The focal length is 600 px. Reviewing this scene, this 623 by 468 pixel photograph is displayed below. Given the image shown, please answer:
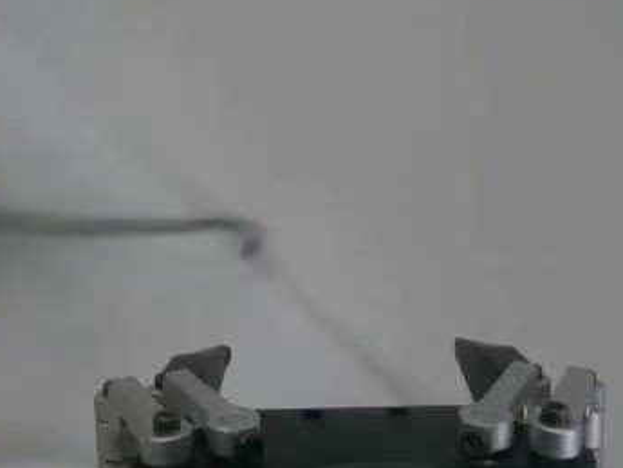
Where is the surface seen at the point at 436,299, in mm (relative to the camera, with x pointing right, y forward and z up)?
(94, 450, -49)

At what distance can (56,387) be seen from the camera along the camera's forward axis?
343 millimetres

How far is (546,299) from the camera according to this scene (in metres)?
0.388

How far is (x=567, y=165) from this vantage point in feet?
1.193

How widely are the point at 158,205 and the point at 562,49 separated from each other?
0.309 meters

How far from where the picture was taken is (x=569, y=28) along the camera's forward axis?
0.344 m

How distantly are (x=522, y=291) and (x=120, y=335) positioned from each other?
0.265 meters

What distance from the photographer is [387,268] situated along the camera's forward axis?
46.7 cm

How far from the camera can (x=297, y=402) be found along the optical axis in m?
0.396

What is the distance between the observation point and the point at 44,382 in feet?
1.142

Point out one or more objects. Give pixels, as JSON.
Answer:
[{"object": "dark cord", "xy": [109, 223]}]

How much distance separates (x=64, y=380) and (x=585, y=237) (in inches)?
12.75

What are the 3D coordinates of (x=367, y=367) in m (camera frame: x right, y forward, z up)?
(0.041, 0.434, -0.097)

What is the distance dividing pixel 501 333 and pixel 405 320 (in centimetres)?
8.3

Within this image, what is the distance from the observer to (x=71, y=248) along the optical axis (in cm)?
42.0

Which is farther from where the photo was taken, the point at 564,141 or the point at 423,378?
the point at 423,378

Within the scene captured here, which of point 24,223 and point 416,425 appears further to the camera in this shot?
point 24,223
